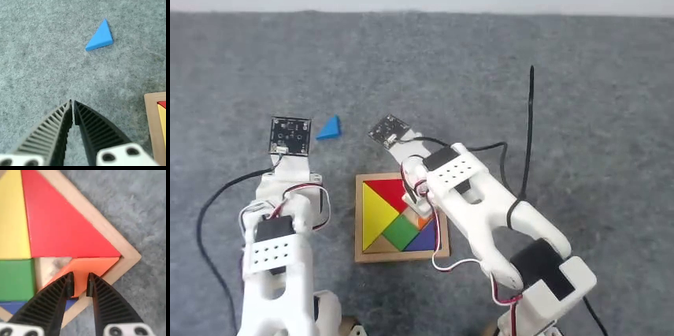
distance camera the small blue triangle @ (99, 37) 18.5 cm.
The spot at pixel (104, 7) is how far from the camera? 19.6 cm.
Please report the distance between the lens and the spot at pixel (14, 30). 21.8 cm.
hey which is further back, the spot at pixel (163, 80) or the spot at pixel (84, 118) The spot at pixel (163, 80).
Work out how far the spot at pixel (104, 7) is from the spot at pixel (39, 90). 13.1 cm.
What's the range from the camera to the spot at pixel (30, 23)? 21.5 cm.
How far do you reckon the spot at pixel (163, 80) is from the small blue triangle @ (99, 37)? 8.6 cm.
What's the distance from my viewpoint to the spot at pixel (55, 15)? 21.1 cm.
